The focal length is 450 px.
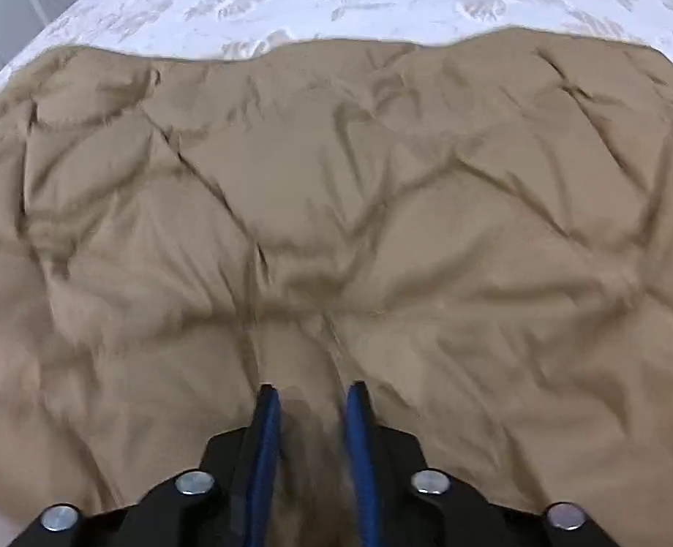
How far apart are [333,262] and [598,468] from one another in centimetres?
11.4

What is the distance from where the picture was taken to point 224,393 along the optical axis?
13.8 cm

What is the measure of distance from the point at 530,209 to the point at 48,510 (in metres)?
0.170

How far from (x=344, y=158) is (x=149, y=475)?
0.140 meters

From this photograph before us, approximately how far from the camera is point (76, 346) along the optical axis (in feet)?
0.492

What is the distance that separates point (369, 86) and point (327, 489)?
183 millimetres

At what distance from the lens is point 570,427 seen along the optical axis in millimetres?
120

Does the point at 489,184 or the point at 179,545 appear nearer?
the point at 179,545

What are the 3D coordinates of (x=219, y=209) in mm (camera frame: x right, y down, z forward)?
(-47, -26, 177)

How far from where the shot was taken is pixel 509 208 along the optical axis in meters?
0.158

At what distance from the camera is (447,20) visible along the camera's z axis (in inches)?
14.21

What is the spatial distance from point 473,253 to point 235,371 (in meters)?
0.090

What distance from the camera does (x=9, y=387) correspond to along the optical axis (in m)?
0.140

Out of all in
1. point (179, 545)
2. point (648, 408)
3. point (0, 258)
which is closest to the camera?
point (179, 545)

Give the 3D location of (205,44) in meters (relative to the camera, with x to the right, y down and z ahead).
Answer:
(-0.129, -0.233, 0.402)

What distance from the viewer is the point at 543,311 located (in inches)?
5.45

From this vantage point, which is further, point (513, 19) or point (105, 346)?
point (513, 19)

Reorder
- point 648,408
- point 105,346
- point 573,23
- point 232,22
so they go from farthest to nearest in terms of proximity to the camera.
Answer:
point 232,22
point 573,23
point 105,346
point 648,408

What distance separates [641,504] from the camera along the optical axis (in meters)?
0.100

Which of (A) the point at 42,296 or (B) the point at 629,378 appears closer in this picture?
(B) the point at 629,378

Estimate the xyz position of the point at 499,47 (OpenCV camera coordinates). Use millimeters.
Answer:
(89, -121, 210)

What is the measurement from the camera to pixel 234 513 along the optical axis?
0.069 m

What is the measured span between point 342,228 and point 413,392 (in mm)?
65
